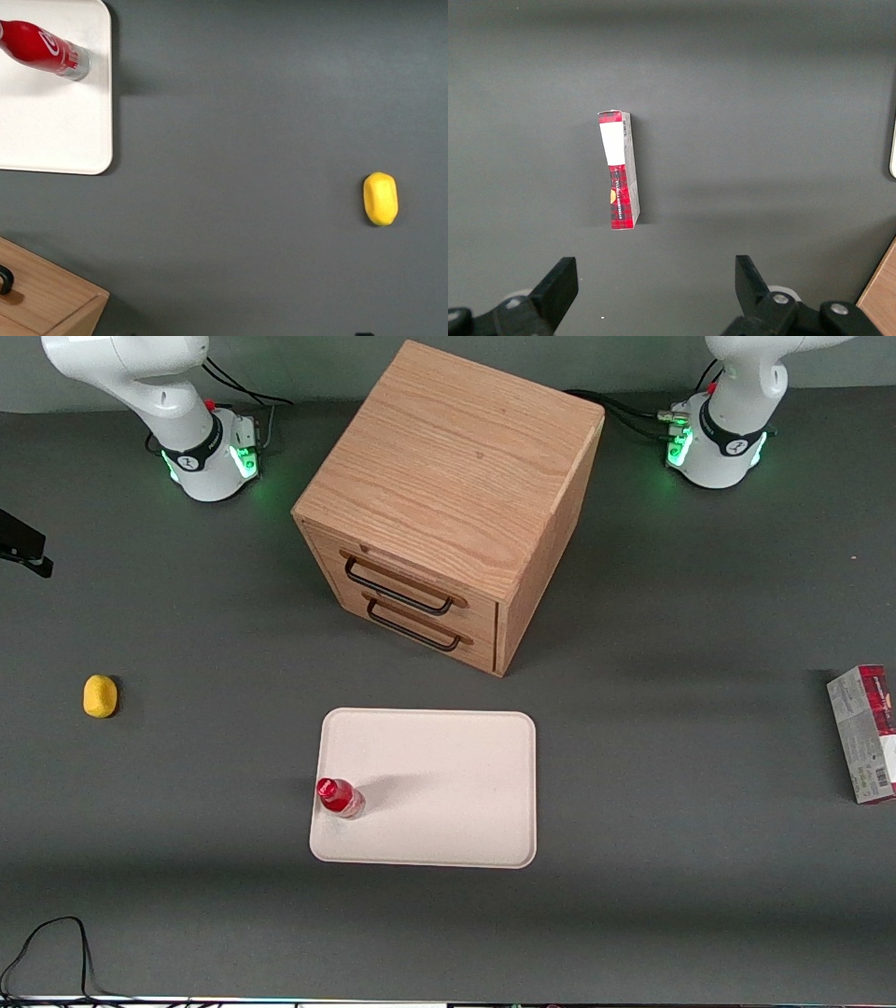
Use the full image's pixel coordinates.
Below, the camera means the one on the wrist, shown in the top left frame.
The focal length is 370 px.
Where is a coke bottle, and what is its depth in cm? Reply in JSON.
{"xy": [26, 48], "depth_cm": 44.2}
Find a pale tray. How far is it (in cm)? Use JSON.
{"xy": [21, 127], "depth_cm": 58.6}
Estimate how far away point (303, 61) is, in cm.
55.6
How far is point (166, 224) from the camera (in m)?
0.607
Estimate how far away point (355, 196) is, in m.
0.589
